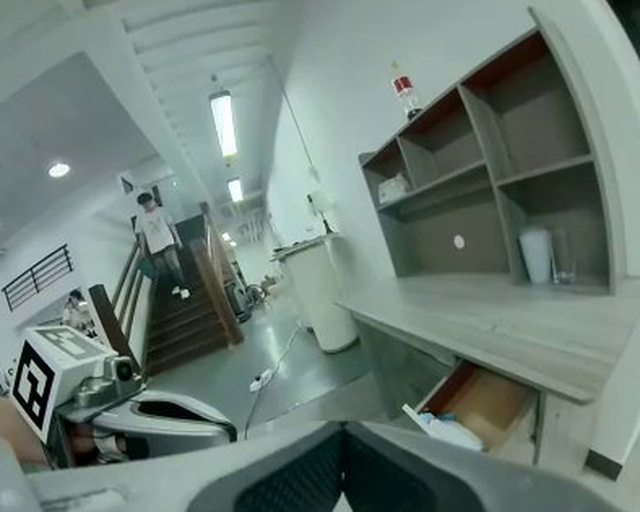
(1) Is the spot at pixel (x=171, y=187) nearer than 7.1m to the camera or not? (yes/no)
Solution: yes
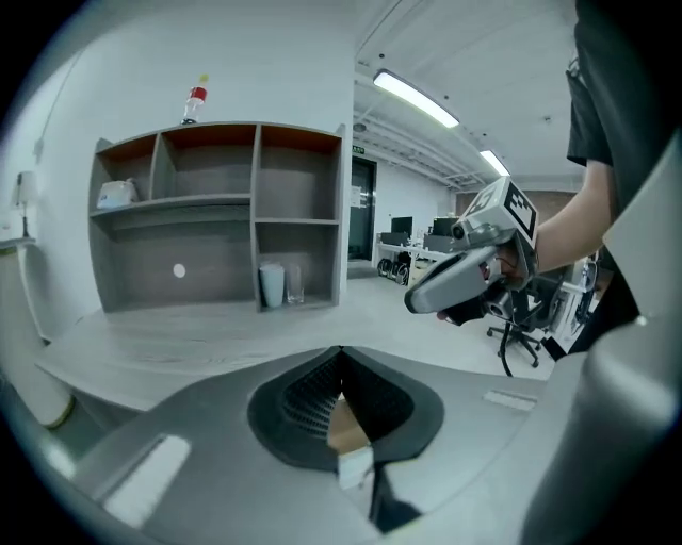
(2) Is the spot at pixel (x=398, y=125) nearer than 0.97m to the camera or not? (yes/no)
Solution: no
